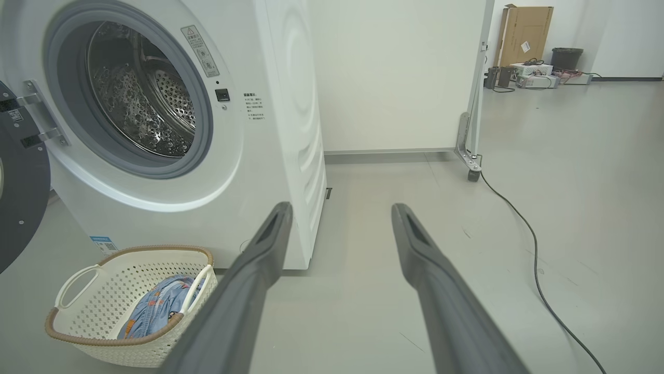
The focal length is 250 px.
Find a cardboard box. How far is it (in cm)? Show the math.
Pixel: (524, 31)
Opposite edges: (503, 34), (546, 38)
Size in the image = sqrt((546 - 503)^2 + (38 - 34)^2) = 43 px
Real size ≈ 41.7 cm
Depth = focal length * real size / size in the image = 250 * 41.7 / 43 = 242.4 cm
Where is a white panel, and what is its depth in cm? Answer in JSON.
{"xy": [395, 72], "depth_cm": 92.4}
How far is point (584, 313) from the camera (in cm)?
51.0
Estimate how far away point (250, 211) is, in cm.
55.0
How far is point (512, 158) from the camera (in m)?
1.13
